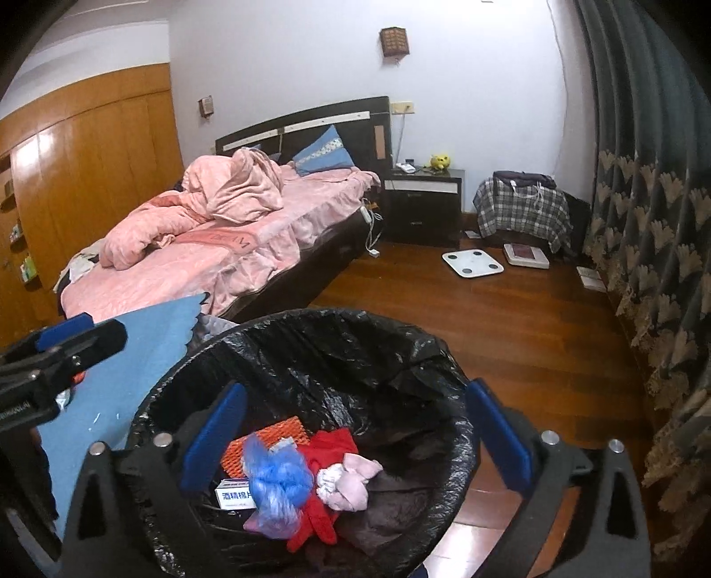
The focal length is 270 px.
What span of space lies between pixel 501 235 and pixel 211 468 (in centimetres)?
184.3

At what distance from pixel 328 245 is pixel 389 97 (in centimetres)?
127.2

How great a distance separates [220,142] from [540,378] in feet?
10.846

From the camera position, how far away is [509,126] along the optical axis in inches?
51.47

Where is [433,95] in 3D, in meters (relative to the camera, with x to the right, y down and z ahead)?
(0.532, -1.434, 1.422)

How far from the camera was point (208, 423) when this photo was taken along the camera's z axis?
76mm

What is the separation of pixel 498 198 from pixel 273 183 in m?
1.279

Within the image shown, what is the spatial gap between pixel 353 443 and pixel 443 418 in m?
0.161

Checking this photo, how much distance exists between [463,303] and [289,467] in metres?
1.101

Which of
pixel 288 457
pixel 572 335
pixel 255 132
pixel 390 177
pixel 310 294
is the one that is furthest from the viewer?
pixel 255 132

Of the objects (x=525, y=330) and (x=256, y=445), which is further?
(x=525, y=330)

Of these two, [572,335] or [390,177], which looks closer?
[572,335]

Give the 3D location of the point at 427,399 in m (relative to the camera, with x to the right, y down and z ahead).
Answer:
(0.062, 0.082, 0.220)

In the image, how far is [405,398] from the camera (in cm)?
25.1

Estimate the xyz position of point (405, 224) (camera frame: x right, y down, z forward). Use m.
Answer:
(0.315, -0.510, 1.679)

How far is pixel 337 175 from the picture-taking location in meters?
1.645

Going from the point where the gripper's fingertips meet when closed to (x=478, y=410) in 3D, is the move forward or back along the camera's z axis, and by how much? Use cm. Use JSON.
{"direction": "back", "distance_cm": 3.5}

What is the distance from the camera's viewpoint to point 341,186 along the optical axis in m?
1.482

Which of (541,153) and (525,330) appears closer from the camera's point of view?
(525,330)

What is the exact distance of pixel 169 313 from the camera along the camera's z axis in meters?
0.425

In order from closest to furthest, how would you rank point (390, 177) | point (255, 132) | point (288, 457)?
point (288, 457) → point (390, 177) → point (255, 132)

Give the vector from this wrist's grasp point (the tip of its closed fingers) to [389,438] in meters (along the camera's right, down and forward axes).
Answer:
(0.037, 0.111, 0.145)

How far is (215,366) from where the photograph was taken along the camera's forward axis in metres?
0.311

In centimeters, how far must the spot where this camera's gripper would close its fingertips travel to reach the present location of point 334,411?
25.7

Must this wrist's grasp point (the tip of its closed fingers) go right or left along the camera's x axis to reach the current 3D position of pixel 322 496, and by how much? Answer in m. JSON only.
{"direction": "left", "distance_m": 0.039}

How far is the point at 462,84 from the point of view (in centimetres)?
128.2

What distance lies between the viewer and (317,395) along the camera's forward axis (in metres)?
0.366
